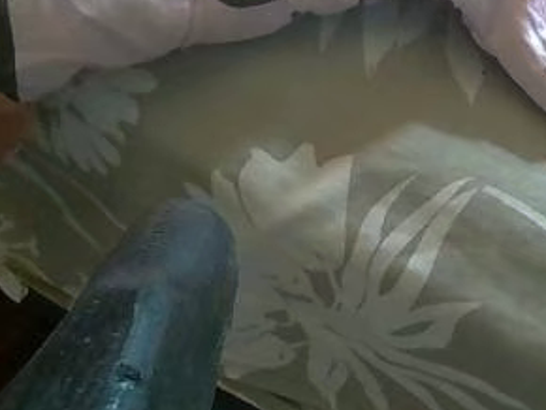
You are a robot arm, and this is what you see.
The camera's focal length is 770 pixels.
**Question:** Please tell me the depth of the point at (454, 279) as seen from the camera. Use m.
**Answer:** 0.287 meters

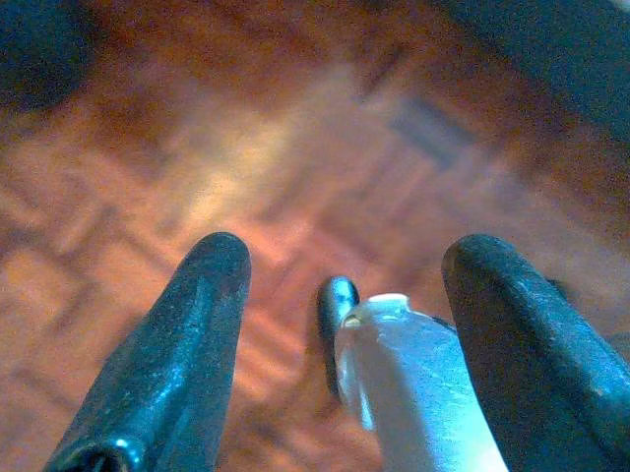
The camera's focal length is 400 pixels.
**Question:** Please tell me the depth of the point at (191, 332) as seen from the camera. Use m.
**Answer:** 0.062 meters

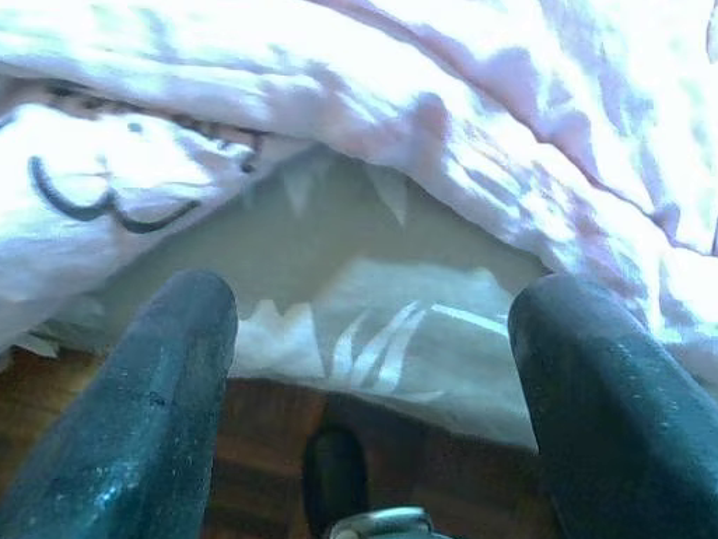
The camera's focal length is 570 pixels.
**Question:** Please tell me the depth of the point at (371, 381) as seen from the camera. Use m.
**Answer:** 0.255 meters

